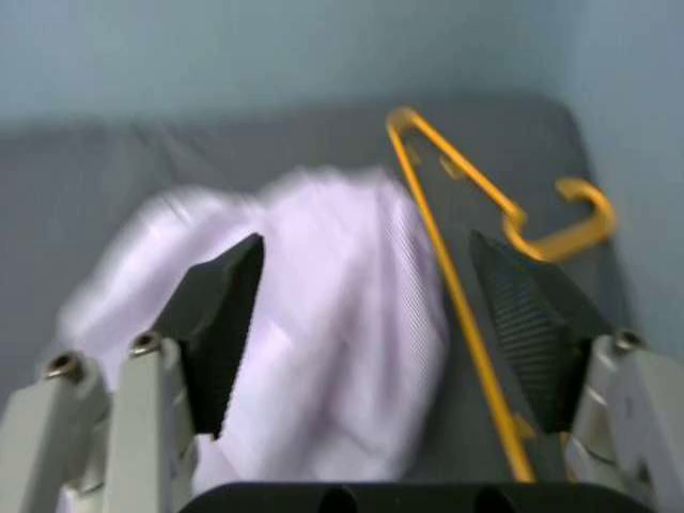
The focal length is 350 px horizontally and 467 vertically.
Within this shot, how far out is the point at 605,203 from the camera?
0.407m

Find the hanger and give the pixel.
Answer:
[446, 261]

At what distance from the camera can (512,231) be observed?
401 mm

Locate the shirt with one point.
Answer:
(309, 352)
